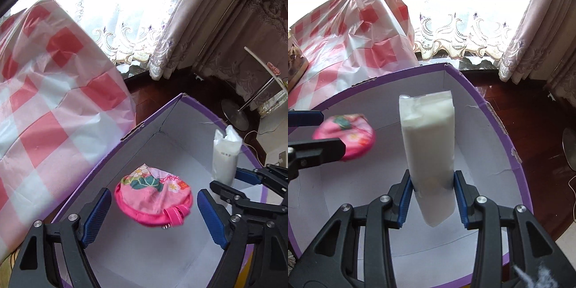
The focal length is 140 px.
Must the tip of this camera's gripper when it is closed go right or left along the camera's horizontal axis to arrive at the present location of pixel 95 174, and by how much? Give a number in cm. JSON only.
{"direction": "left", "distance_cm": 5.7}

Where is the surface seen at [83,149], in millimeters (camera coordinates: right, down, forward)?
(-66, 5, 139)

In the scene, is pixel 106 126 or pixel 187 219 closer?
pixel 106 126

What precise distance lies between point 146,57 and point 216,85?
0.957 metres

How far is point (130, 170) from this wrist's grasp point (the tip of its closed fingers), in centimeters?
11.6

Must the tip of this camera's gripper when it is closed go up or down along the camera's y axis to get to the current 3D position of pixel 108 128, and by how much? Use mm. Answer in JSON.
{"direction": "up", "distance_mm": 61}

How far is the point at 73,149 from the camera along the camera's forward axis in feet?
0.445

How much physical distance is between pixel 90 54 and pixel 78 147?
0.450 ft

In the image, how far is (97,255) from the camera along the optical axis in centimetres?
16.5

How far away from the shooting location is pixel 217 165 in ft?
0.463

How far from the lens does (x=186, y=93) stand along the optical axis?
116.9 cm

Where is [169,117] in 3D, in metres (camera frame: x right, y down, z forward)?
(0.047, -0.049, 0.246)

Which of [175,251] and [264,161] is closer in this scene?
[175,251]

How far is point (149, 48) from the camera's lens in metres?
0.884

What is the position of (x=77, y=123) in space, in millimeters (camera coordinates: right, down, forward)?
(-78, -25, 146)

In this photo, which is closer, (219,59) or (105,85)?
(105,85)

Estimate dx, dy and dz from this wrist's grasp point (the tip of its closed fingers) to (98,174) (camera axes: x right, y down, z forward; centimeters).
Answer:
(-5.5, -1.3, 0.2)

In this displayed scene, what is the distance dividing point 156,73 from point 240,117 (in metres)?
0.986

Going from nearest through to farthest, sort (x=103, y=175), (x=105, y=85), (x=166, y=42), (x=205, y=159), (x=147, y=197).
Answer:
(x=147, y=197) < (x=103, y=175) < (x=105, y=85) < (x=205, y=159) < (x=166, y=42)

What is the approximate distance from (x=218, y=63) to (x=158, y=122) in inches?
57.87

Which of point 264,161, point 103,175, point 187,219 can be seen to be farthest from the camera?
point 264,161

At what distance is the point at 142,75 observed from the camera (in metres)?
1.048

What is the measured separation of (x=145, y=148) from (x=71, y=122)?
0.141 m

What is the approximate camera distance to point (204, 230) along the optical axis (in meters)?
0.219

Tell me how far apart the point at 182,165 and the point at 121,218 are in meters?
0.145

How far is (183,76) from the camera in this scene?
1294 mm

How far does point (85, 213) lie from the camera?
75 mm
